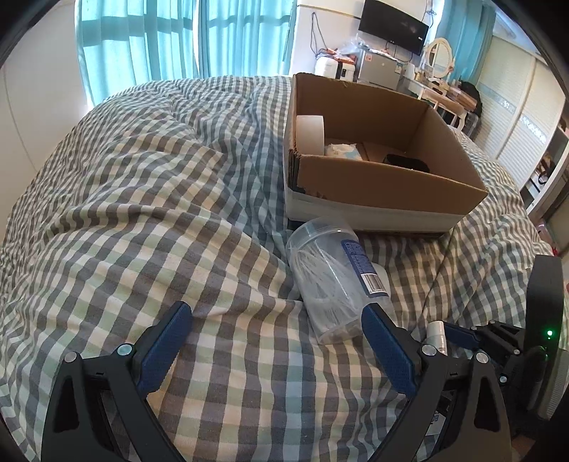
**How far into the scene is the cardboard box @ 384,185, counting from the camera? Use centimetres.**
16 centimetres.

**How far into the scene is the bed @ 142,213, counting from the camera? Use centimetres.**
13 centimetres.

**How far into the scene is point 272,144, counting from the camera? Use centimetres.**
29 centimetres.

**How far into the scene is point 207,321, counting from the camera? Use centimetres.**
11 centimetres.

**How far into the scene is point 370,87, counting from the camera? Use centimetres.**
23 centimetres.

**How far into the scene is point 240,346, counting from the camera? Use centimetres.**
10 centimetres.

